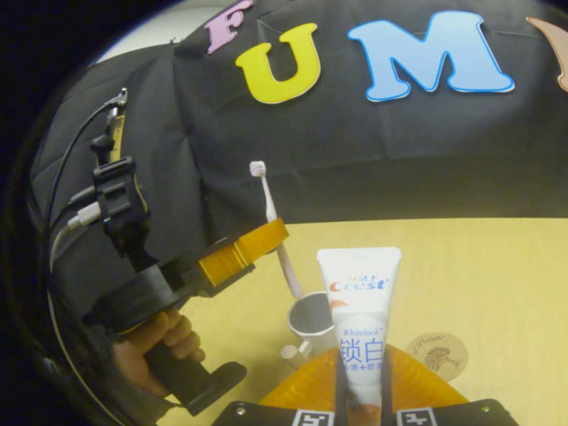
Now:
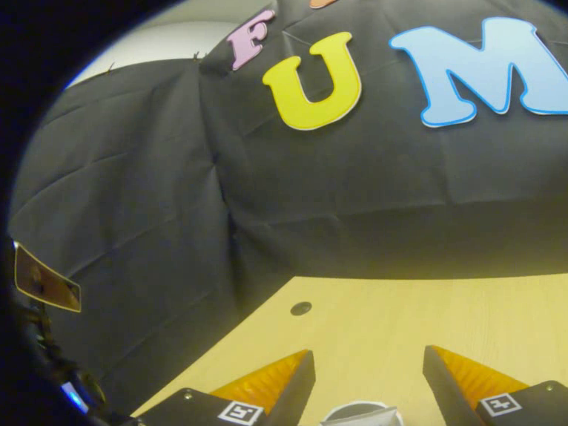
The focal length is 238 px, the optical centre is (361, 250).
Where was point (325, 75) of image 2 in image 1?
[291, 59]
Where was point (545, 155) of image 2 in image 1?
[466, 123]
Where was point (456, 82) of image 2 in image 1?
[396, 67]
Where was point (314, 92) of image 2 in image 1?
[281, 73]
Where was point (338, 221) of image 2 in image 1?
[297, 177]
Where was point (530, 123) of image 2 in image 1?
[455, 98]
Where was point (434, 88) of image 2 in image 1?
[378, 71]
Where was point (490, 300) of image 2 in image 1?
[418, 235]
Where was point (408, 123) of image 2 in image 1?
[356, 98]
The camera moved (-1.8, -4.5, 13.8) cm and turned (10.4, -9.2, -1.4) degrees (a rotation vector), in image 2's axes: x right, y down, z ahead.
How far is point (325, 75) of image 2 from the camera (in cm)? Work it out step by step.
Same point in image 1: (291, 59)
Lens distortion: too large to triangulate
Depth ~ 43.9 cm
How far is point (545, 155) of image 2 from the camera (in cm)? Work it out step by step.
Same point in image 1: (466, 123)
Lens distortion: too large to triangulate
Depth ~ 30.7 cm
